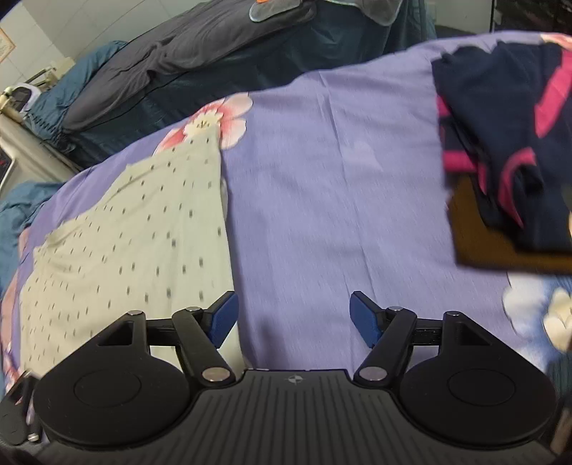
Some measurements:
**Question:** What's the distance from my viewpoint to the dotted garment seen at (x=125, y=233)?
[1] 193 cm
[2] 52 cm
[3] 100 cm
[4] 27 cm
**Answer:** 4

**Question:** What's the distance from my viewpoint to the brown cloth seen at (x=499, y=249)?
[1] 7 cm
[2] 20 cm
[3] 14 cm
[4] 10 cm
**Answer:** 3

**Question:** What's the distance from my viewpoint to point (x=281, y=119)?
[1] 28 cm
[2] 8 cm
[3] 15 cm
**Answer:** 1

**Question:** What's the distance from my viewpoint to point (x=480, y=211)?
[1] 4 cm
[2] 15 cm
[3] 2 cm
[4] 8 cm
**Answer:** 2

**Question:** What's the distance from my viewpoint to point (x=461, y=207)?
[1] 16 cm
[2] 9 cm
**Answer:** 1

